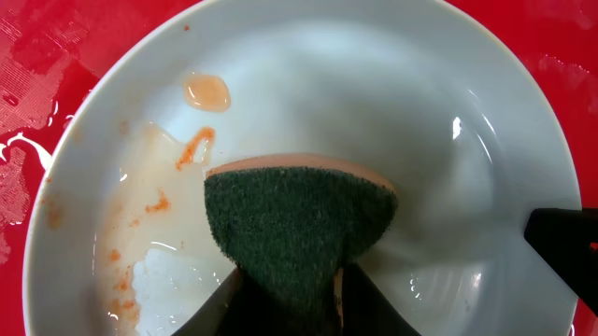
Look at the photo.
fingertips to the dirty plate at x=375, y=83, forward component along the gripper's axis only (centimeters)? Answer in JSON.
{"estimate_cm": 4.9}
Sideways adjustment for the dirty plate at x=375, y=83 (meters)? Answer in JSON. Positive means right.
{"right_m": 0.030}
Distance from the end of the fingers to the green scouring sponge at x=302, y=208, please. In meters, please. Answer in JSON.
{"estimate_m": 0.027}
